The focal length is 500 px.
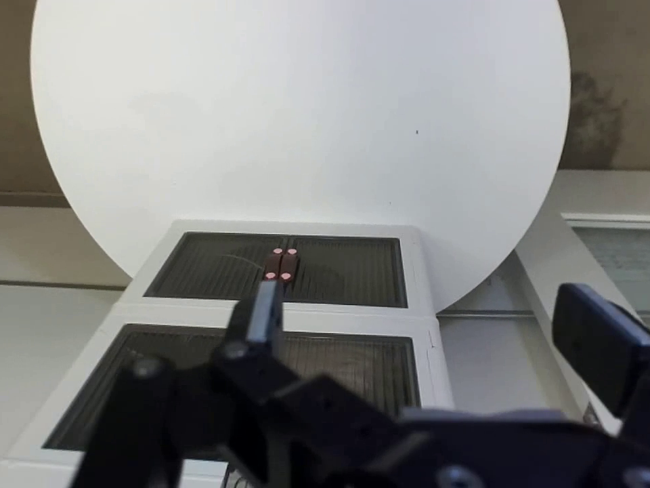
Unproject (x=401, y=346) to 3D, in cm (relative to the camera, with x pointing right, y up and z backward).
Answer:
(9.7, -13.0, -63.2)

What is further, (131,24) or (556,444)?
(131,24)

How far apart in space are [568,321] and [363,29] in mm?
718

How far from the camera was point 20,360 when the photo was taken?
3.326ft

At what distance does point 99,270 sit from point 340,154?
2.556 ft

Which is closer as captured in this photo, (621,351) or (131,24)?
(621,351)

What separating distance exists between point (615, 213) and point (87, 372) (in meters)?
1.307

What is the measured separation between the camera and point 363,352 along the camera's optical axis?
62.4 centimetres

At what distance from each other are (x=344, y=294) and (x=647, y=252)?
3.105ft

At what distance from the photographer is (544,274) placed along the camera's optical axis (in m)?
1.085

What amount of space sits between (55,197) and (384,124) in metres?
1.355

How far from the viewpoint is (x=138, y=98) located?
2.812ft

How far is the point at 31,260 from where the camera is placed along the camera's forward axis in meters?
1.352

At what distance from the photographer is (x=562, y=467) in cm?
8.5

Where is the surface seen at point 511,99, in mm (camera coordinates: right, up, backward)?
(305, 237, -814)

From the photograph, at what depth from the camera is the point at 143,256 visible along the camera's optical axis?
3.301ft

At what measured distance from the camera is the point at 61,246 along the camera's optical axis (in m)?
1.411

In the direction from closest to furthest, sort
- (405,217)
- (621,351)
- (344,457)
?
(344,457)
(621,351)
(405,217)

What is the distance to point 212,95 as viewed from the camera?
0.843 m

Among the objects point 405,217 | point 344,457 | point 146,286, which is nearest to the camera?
point 344,457

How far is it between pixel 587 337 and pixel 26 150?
1.970m

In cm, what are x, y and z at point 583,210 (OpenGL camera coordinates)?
(69.9, 9.1, -134.5)

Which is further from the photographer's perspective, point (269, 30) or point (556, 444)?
point (269, 30)
